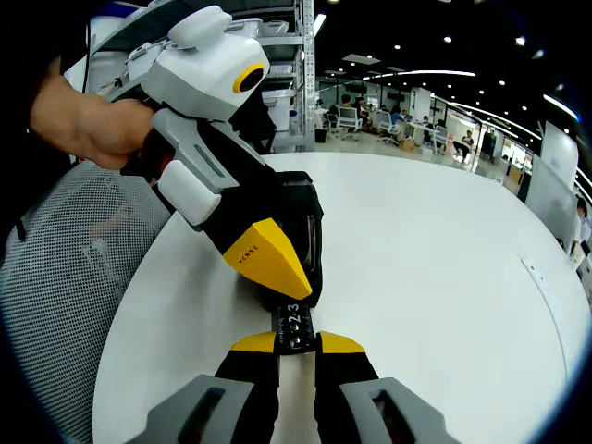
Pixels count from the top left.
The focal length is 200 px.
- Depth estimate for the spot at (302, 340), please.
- Around 10.7cm
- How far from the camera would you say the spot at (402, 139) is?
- Around 368.5cm
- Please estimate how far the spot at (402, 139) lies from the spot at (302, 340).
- Around 489.4cm
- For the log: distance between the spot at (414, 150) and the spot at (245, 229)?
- Around 473.2cm
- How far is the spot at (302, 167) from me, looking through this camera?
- Around 43.0cm
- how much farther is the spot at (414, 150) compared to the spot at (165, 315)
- Around 339.5cm
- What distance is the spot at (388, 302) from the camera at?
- Around 15.1cm
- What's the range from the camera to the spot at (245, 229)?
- Around 9.9cm
